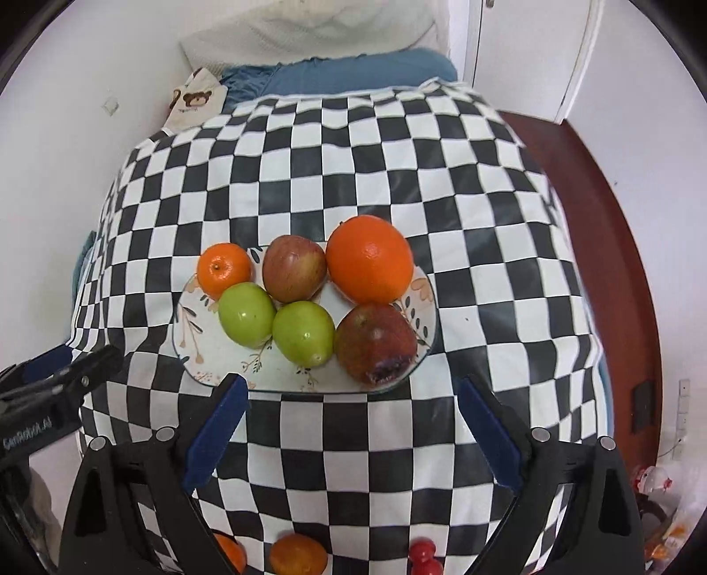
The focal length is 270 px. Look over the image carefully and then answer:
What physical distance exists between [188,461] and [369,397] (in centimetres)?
18.8

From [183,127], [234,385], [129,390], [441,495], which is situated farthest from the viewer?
[183,127]

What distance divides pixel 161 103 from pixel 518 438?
70.84 inches

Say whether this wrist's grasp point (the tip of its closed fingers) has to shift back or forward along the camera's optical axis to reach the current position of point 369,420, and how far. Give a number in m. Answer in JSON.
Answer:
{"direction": "forward", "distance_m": 0.094}

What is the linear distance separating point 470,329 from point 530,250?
11.4 centimetres

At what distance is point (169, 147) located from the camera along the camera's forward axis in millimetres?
294

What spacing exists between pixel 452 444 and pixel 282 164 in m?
0.35

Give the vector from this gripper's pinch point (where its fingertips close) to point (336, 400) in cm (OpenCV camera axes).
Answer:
(-1.5, 5.1, 10.3)

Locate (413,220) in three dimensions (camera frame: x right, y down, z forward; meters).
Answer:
(0.068, -0.090, 0.292)

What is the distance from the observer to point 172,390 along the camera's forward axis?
23.1cm

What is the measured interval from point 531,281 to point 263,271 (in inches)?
10.49

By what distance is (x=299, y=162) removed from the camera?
299 mm

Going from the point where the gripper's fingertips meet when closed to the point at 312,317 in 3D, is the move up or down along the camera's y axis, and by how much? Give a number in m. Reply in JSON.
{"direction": "up", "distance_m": 0.023}

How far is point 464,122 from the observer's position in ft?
0.94

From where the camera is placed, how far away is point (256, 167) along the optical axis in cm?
29.8

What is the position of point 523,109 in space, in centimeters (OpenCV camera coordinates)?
(128.0, -142.5, 135.8)

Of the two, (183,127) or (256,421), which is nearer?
(256,421)

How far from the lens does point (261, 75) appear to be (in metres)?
1.06

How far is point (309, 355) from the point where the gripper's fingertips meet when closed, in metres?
0.10

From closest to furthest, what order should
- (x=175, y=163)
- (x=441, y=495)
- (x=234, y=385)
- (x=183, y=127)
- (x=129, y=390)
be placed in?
(x=234, y=385) < (x=441, y=495) < (x=129, y=390) < (x=175, y=163) < (x=183, y=127)

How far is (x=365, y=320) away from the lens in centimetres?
20.6

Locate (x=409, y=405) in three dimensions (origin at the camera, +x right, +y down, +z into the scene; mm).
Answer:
(50, 92, 225)

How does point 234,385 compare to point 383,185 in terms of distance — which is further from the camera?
point 383,185

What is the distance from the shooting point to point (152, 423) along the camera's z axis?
21.3cm

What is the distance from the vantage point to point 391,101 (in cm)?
31.8

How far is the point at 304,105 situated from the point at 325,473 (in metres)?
0.47

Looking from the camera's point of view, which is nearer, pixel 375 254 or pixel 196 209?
pixel 375 254
